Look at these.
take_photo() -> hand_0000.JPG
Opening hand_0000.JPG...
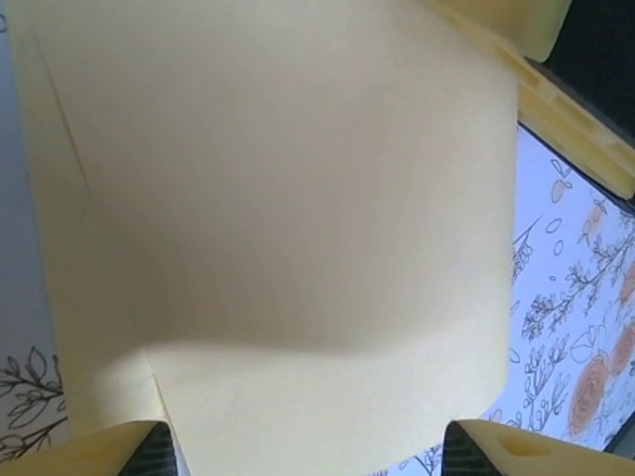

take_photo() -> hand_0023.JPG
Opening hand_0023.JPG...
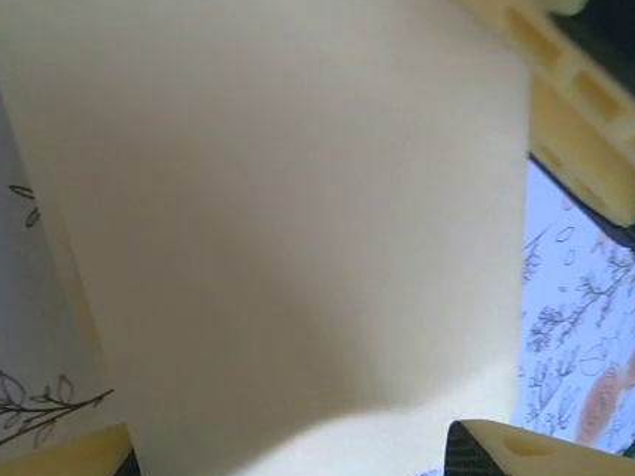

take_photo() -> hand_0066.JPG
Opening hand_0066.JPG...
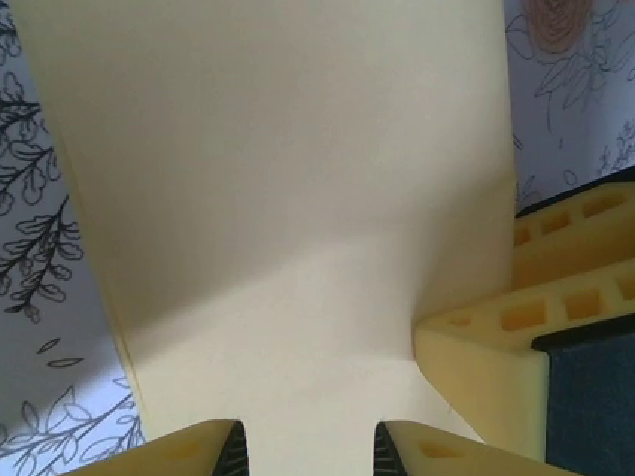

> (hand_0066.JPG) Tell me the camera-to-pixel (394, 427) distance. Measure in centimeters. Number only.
8.5
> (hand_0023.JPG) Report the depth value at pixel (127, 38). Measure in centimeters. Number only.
7.5
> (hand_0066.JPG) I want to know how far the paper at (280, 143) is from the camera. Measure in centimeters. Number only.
11.5
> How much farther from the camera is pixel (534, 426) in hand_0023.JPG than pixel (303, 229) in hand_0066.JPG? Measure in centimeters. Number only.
9.2
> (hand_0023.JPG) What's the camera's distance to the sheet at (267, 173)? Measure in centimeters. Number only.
9.2
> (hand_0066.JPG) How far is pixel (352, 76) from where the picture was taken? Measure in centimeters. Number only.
12.1
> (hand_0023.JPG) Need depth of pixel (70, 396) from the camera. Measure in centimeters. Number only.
9.1
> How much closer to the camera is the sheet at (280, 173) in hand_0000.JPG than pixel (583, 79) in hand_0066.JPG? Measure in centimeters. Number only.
8.6
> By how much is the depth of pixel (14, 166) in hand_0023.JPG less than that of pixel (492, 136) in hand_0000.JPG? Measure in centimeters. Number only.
4.9
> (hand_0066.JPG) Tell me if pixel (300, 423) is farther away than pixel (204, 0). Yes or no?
yes
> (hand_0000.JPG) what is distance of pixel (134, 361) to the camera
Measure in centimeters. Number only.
9.9
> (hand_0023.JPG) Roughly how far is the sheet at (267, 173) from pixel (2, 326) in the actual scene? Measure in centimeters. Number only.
4.5
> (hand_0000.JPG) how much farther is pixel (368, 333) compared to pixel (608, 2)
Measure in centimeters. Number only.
5.0
